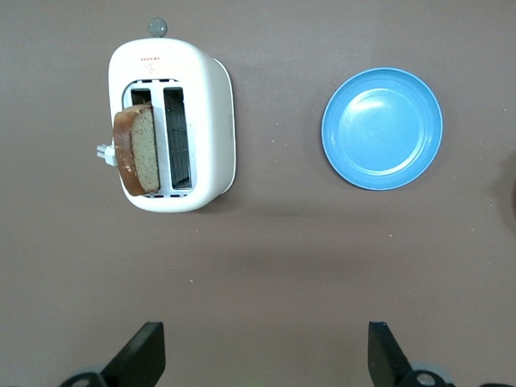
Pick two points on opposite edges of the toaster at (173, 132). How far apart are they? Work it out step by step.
Physical span ≈ 21.6 cm
Edge pixels: (166, 39), (180, 212)
Span in the image = √((180 − 166)² + (212 − 39)²) = 174 px
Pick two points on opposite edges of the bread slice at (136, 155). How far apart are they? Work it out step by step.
Physical span ≈ 10.1 cm
Edge pixels: (131, 106), (140, 195)
Span in the image = √((140 − 131)² + (195 − 106)²) = 89 px
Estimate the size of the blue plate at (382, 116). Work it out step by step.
Physical span ≈ 19.7 cm
Edge pixels: (382, 68), (382, 189)
Span in the image = 189 − 68 = 121 px
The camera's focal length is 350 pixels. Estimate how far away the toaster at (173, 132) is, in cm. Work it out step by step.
Distance from the camera = focal length × physical span / span in the image = 350 × 21.6 / 174 = 43.4 cm
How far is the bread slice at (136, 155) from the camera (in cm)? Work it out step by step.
Distance from the camera = focal length × physical span / span in the image = 350 × 10.1 / 89 = 39.7 cm
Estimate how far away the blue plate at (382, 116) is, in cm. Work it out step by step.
Distance from the camera = focal length × physical span / span in the image = 350 × 19.7 / 121 = 57.0 cm
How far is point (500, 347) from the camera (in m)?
0.67
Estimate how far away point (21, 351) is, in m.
0.70
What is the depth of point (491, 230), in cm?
62.3
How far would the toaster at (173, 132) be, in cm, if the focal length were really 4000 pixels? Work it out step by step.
Distance from the camera = focal length × physical span / span in the image = 4000 × 21.6 / 174 = 496.6 cm
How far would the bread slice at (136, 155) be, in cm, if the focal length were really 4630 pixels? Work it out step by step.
Distance from the camera = focal length × physical span / span in the image = 4630 × 10.1 / 89 = 525.4 cm
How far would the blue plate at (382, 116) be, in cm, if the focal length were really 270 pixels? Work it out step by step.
Distance from the camera = focal length × physical span / span in the image = 270 × 19.7 / 121 = 44.0 cm
